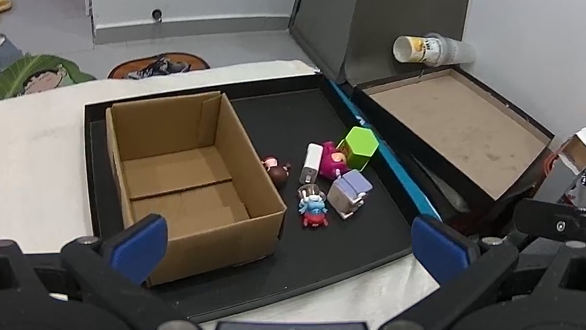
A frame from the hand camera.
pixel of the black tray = [331, 263]
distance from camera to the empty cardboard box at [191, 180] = 0.506 meters
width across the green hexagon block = 0.050 meters
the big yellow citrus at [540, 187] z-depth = Not in frame
